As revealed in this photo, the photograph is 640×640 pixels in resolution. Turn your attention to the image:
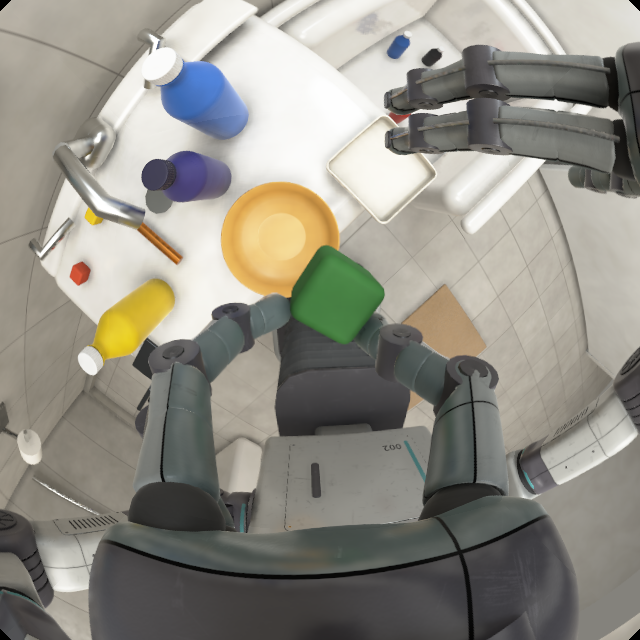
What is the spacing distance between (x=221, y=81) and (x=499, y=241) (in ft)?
5.142

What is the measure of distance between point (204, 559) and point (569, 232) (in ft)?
6.684

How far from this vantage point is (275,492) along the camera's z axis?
1.156 feet

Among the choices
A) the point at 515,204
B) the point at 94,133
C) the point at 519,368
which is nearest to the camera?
the point at 94,133

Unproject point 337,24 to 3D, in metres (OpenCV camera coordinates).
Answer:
(0.050, -0.847, 0.428)

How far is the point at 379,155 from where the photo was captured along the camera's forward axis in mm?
351

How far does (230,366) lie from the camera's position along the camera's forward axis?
1526 mm

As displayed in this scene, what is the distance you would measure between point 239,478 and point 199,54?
1.930 metres

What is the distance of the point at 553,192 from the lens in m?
1.025

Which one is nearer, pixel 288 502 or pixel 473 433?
pixel 473 433

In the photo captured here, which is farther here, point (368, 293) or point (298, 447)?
point (298, 447)

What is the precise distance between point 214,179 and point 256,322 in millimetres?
272

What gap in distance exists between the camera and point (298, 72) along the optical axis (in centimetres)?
28.4

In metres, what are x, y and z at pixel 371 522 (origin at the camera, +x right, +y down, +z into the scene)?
(0.070, 0.276, 0.289)

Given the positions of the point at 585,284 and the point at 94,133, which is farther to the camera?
the point at 585,284

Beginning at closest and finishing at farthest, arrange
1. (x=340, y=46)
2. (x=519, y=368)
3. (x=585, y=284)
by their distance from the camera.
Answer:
(x=340, y=46) < (x=585, y=284) < (x=519, y=368)

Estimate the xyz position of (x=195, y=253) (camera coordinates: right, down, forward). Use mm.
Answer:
(-209, -111, 407)

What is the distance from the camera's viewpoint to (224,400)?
1649 millimetres

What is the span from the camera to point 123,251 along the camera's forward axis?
0.391 meters

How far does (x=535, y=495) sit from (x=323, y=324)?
48.2cm

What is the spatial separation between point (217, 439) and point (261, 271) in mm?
1880

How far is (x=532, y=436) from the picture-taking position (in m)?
2.263

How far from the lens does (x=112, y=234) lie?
0.373 m
